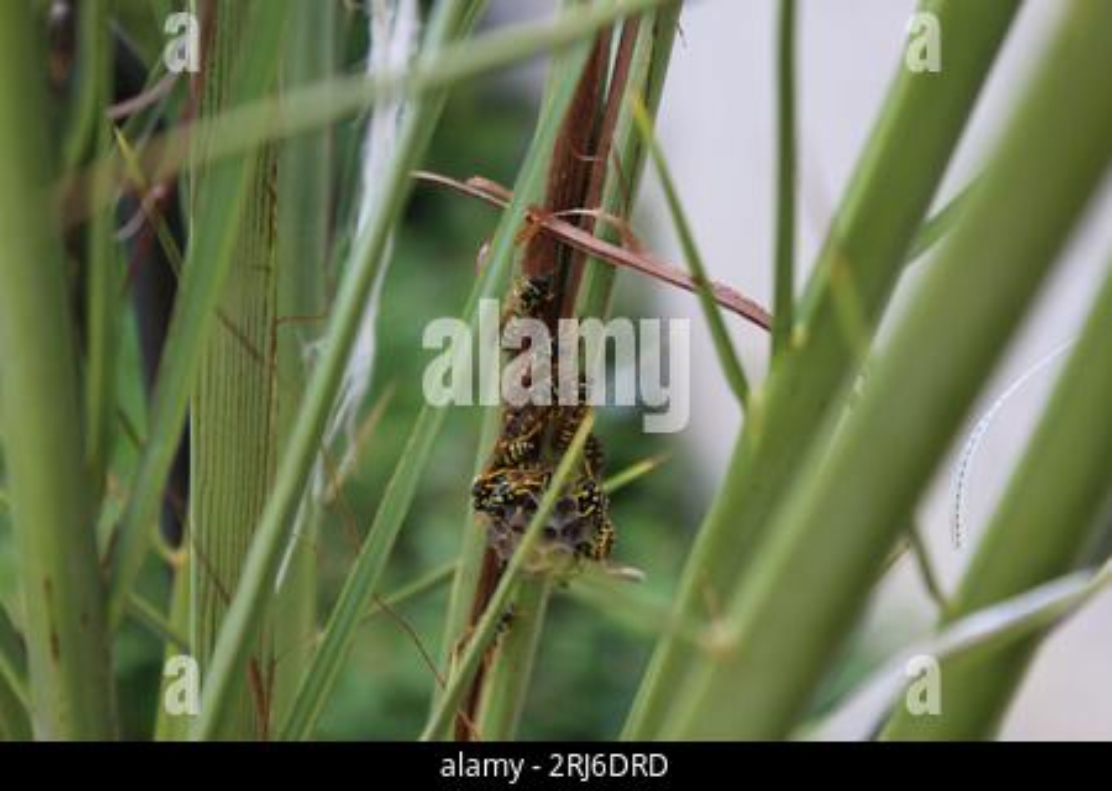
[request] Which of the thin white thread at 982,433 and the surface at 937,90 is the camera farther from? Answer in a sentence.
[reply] The thin white thread at 982,433 is the farther one.
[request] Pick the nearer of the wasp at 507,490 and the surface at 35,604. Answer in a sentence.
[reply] That would be the surface at 35,604.
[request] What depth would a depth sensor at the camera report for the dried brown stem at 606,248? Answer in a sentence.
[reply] It's roughly 434mm from the lens.
